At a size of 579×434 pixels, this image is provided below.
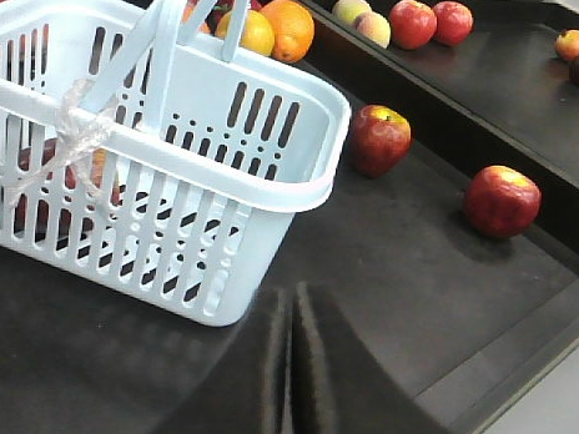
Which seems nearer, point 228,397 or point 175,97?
point 228,397

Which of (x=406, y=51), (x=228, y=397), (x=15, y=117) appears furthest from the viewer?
(x=406, y=51)

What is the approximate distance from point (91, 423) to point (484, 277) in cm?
42.3

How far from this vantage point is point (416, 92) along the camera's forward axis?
2.835ft

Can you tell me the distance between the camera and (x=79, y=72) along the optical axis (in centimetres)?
54.3

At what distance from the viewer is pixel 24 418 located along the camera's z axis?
37.4cm

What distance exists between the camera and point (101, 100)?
36.3cm

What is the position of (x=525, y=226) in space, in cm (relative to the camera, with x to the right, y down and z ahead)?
(26.6, 1.0, 69.9)

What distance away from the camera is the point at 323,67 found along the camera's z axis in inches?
37.97

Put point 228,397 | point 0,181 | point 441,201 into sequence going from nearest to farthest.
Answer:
point 228,397 < point 0,181 < point 441,201

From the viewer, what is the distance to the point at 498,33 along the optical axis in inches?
65.26

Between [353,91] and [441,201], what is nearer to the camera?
[441,201]

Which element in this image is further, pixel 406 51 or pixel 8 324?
pixel 406 51

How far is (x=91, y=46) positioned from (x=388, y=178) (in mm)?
385

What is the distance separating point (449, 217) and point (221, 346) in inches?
14.50

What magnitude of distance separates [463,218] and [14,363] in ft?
1.696

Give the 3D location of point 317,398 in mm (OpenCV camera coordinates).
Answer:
(4, 24, 83)

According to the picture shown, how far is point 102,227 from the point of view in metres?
0.426

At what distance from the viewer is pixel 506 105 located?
115.4cm

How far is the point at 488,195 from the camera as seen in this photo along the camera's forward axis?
68.8 cm

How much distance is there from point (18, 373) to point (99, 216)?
108 millimetres

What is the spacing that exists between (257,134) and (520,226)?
333 millimetres

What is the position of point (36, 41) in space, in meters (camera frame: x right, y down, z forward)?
(-0.202, -0.140, 0.486)
